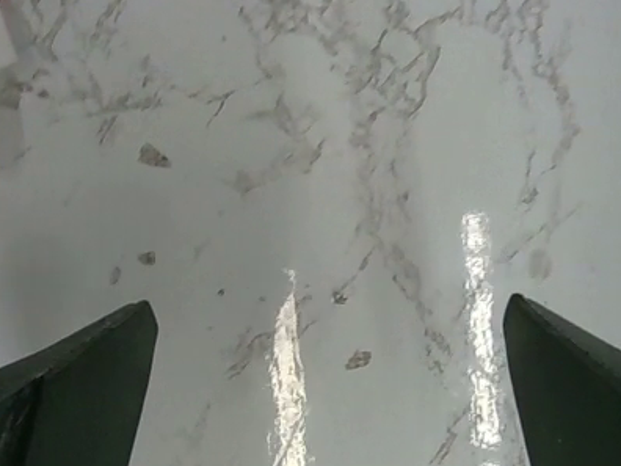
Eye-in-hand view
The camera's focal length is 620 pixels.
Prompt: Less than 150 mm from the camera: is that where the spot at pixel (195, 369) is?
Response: No

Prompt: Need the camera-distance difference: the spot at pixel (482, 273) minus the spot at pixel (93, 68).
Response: About 51 mm further away.

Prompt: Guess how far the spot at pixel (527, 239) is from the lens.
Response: It's roughly 260 mm from the lens.

